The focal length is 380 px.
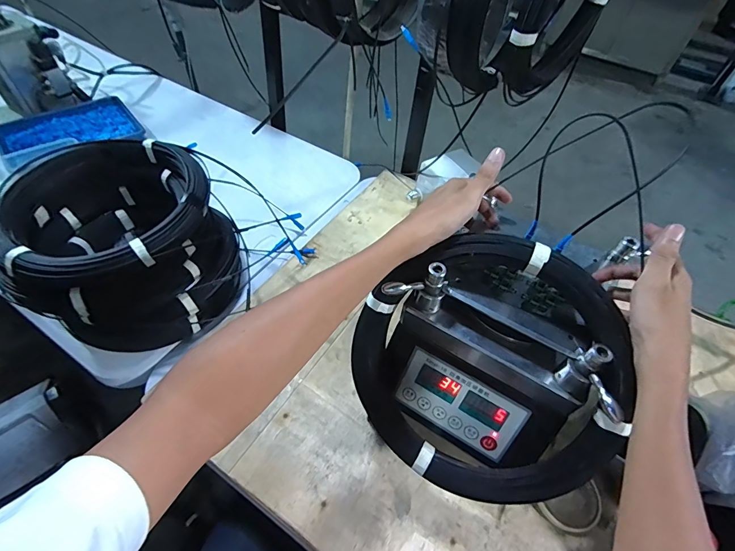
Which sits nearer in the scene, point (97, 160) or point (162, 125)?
point (97, 160)

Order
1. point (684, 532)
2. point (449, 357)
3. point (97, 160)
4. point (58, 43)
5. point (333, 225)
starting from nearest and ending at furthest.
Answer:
1. point (684, 532)
2. point (449, 357)
3. point (97, 160)
4. point (333, 225)
5. point (58, 43)

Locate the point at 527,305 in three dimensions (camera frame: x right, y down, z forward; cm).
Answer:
(17.8, 3.3, 42.6)

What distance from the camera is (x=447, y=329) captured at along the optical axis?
17.41 inches

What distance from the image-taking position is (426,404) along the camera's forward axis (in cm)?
49.3

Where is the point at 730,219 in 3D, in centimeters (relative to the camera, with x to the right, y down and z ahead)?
(192.8, -30.0, 203.5)

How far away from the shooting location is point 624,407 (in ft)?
1.18

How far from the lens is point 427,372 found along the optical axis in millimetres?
484

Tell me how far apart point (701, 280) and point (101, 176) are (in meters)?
2.66

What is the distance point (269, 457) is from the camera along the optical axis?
559 millimetres

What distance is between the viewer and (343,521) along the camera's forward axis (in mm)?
517

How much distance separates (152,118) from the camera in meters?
1.16

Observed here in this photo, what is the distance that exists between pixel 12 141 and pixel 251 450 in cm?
109.5

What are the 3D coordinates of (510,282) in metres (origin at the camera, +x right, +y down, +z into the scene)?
(0.165, 0.008, 0.440)

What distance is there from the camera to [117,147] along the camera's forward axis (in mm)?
664

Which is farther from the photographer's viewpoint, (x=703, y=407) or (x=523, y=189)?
(x=523, y=189)

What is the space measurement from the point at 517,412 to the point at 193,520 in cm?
109.2

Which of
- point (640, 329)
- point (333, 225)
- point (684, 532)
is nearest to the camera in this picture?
point (684, 532)

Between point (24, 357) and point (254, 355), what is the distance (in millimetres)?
1807

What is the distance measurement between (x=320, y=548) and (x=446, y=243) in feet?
1.38

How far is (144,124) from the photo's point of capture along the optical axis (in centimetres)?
112.1

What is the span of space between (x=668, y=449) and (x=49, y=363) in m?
2.04

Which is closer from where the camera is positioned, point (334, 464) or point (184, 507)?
point (334, 464)
